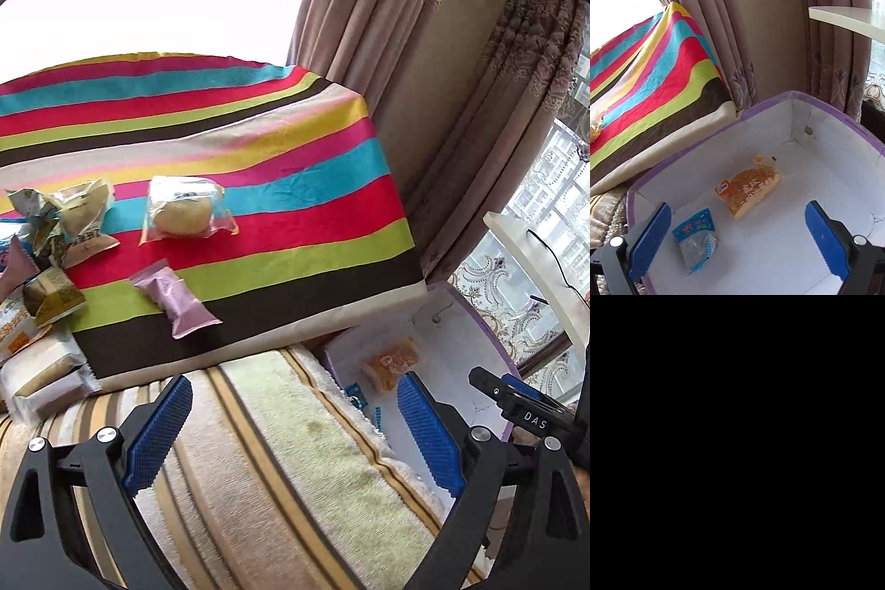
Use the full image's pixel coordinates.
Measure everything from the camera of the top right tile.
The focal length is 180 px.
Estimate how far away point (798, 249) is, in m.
0.225
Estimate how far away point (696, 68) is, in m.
0.250
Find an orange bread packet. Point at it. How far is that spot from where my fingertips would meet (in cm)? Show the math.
Where the fingertips would meet: pixel (740, 204), depth ≈ 12.9 cm
Orange bread packet: pixel (750, 188), depth ≈ 25.7 cm
Forward = object depth - fingertip depth = 25.7 - 12.9 = 12.8 cm
Right of the fingertips ≈ 1.5 cm
Down from the fingertips ≈ 1.1 cm
Straight-line distance = √(forward² + right² + down²) = √(12.8² + 1.5² + 1.1²) = 12.9 cm
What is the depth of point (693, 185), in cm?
29.1
